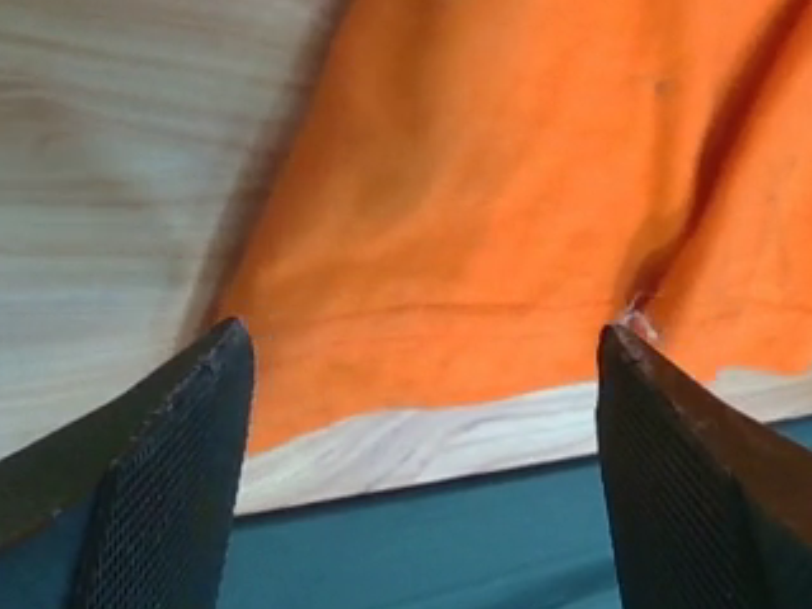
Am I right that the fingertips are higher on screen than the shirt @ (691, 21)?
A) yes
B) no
B
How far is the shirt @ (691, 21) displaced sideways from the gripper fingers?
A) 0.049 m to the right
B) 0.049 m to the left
A
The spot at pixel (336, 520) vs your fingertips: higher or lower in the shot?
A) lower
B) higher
A
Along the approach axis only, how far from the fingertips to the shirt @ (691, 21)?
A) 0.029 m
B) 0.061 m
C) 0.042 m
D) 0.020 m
B
